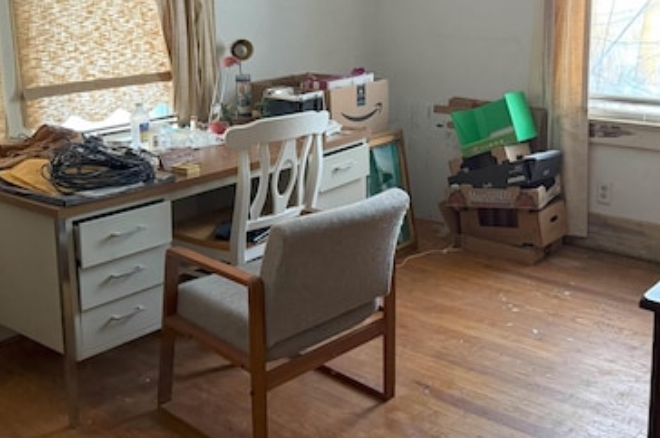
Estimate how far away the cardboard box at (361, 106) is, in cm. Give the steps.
Endpoints: (326, 105), (389, 105)
Real span ~ 30.5 cm
Span in the image = 389 - 326 = 63 px
Focal length ~ 790 px
Depth = focal length * real span / span in the image = 790 * 30.5 / 63 = 382.5 cm
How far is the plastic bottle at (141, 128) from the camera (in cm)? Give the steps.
Endpoints: (139, 103), (140, 148)
Real span ~ 17.5 cm
Span in the image = sqrt((140 - 139)**2 + (148 - 103)**2) = 45 px
Depth = focal length * real span / span in the image = 790 * 17.5 / 45 = 307.2 cm
